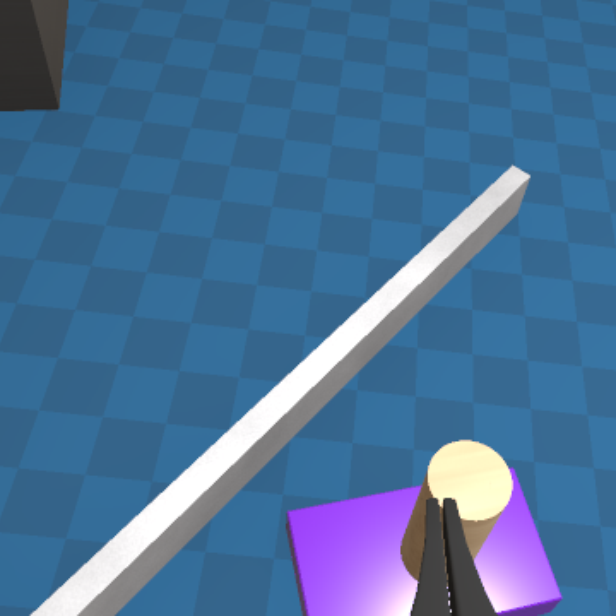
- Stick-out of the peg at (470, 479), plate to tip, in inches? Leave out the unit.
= 2.1
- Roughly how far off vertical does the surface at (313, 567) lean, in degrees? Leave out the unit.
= 90
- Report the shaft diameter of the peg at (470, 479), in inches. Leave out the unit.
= 0.9
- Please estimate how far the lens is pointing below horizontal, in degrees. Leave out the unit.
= 53
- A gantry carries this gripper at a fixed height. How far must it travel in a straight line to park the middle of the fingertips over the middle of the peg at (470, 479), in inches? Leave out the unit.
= 1.0
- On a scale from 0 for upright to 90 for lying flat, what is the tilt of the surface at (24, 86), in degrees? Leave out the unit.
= 0
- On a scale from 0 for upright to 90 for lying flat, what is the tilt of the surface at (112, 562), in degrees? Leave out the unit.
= 90
